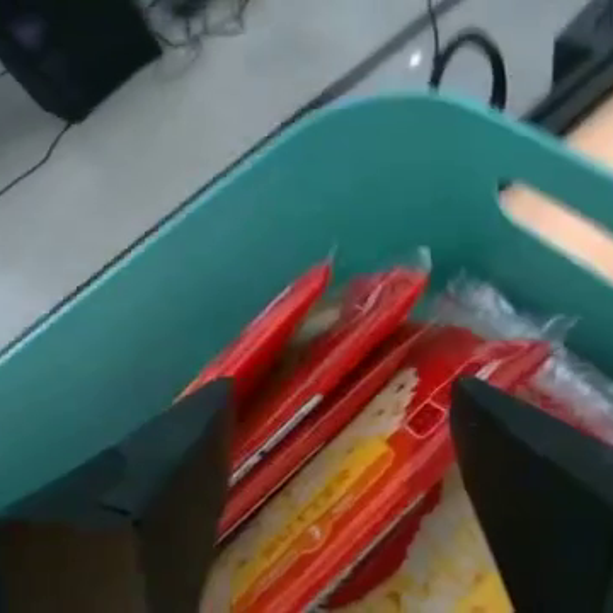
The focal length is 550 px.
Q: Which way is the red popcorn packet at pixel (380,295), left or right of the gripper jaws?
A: I'd say right.
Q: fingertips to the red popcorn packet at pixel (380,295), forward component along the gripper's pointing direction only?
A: About 88 millimeters along the axis.
